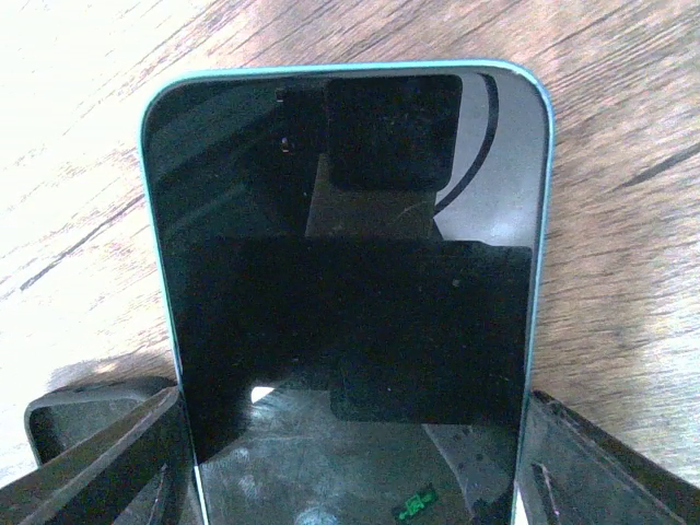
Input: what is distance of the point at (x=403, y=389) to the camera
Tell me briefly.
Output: The point at (x=403, y=389) sits about 8.4 centimetres away.
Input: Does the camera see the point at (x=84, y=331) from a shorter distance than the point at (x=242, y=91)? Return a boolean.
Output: false
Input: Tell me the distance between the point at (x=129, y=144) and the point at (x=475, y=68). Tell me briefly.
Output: Best guess: 10.0 centimetres.
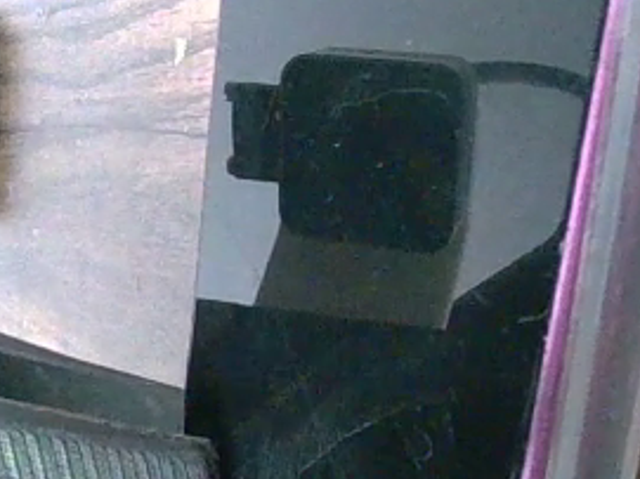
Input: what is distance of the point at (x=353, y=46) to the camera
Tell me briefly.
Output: The point at (x=353, y=46) sits about 11.4 centimetres away.
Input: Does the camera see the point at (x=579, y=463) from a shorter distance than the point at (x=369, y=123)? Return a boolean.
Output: true
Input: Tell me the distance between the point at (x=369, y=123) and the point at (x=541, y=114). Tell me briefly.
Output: Best guess: 2.7 centimetres.
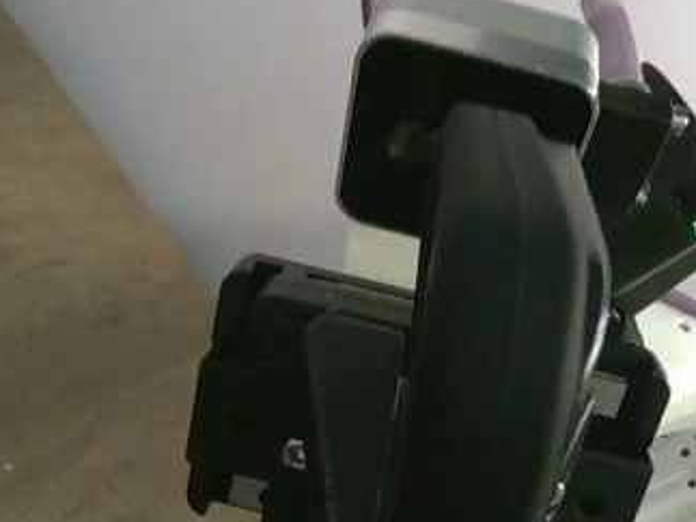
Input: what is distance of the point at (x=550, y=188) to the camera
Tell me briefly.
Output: The point at (x=550, y=188) sits about 7.6 centimetres away.
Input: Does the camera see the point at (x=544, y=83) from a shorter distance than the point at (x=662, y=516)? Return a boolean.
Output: true
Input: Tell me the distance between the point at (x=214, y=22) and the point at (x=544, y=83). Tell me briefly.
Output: Best guess: 74.7 centimetres.
